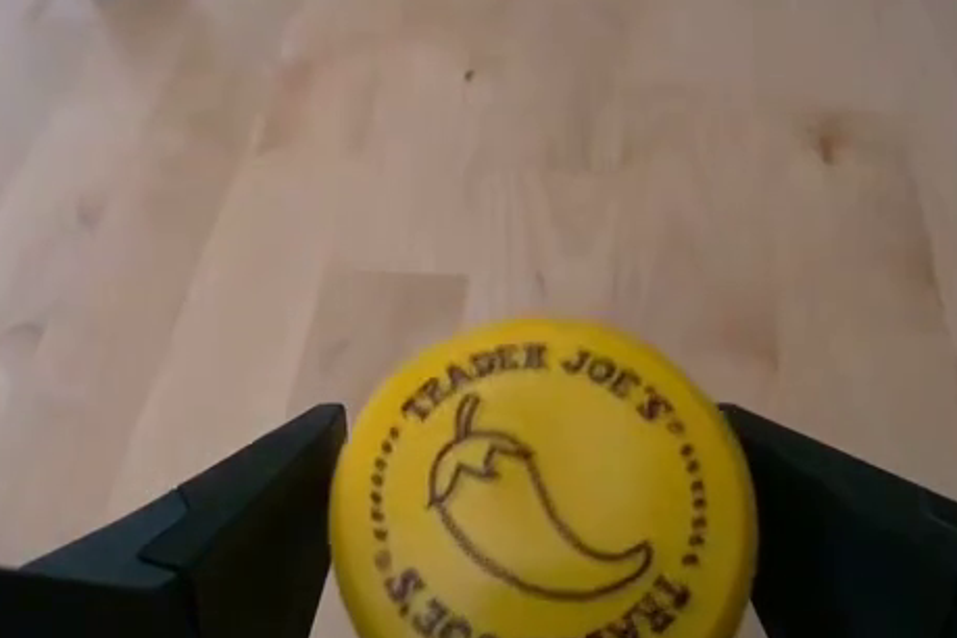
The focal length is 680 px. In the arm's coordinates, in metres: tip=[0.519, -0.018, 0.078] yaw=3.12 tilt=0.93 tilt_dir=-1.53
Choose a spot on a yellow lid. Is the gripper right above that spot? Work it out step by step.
Yellow lid: at (547, 538)
Spot straight below the gripper: (520, 443)
Gap right in the picture ≈ 0.002 m
Gap up in the picture ≈ -0.025 m
Picture right, in the arm's axes = (cos(yaw), sin(yaw)) = (cos(3.12), sin(3.12)) = (-1.000, 0.022)
Picture up, in the arm's axes = (-sin(yaw), cos(yaw)) = (-0.022, -1.000)
Move = gap right × picture right + gap up × picture up = 0.002 × (-1.000, 0.022) + (-0.025) × (-0.022, -1.000) = (-0.001, 0.025) m
Goal = tip + move = (0.519, -0.018) + (-0.001, 0.025) = (0.518, 0.007) m
Length of the move = √((-0.001)² + 0.025²) = 0.025 m
Lined up (within 0.02 m)? 0.025 ≥ 0.02, so no
